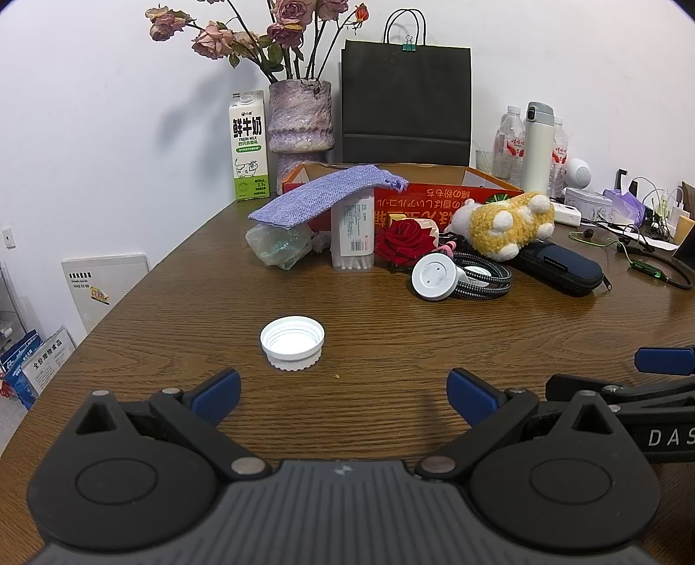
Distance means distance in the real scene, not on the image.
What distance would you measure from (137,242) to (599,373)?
1.034 meters

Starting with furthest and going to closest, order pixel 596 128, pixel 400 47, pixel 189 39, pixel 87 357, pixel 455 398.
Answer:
pixel 596 128, pixel 189 39, pixel 400 47, pixel 87 357, pixel 455 398

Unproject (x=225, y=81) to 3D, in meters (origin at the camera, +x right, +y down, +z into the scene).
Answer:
(-0.282, -0.494, 0.612)

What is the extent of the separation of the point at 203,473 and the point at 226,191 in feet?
2.600

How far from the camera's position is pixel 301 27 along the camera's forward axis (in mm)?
406

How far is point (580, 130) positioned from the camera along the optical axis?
0.622m

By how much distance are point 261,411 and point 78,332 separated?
130.9cm

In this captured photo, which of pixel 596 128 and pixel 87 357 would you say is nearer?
pixel 87 357

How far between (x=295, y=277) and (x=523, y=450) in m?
0.278

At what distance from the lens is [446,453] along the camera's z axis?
64mm

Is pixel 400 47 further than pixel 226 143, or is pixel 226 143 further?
pixel 226 143

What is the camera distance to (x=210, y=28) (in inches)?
14.72

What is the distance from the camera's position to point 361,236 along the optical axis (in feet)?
1.007

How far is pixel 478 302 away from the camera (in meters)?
0.270

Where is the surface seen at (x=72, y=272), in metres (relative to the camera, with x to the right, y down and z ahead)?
(-0.958, -0.066, 0.841)

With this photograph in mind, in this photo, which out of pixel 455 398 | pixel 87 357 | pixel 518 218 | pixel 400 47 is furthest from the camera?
pixel 400 47

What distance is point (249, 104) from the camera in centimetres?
55.8

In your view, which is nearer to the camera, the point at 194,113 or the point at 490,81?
the point at 490,81

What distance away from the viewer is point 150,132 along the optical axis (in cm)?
66.1

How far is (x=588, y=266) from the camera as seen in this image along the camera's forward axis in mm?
277

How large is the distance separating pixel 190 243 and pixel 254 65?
0.484 metres

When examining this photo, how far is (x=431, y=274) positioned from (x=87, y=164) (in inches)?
39.42

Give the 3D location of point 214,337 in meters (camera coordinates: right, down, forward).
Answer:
(-0.099, 0.035, 0.232)
